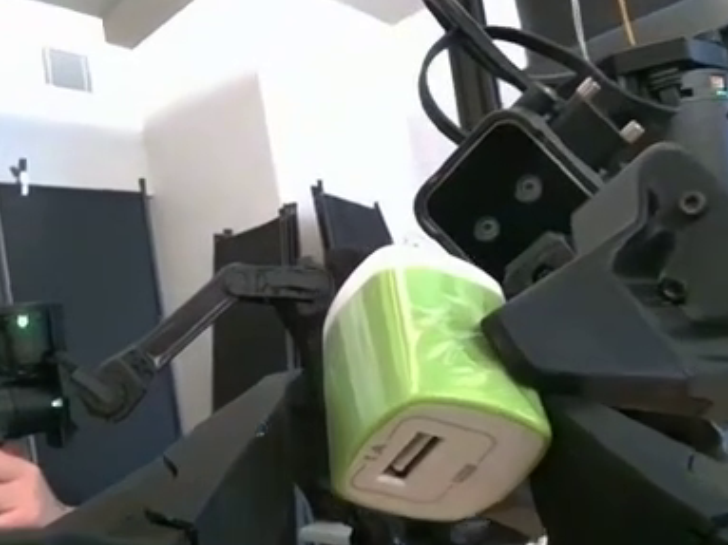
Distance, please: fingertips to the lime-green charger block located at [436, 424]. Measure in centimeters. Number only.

1.5

